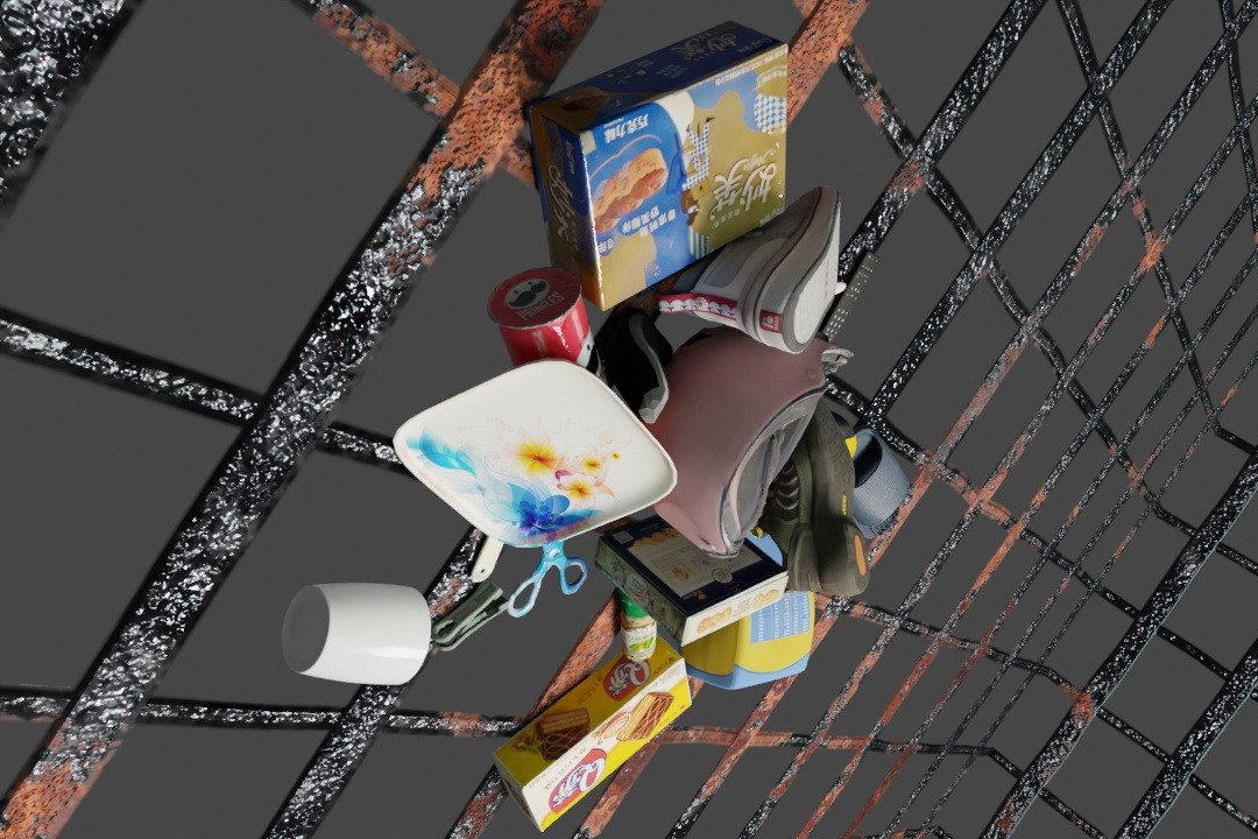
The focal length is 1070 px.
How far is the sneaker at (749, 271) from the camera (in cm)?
95.6
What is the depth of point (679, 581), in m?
1.08
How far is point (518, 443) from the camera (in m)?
0.85
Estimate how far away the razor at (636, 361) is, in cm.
88.7
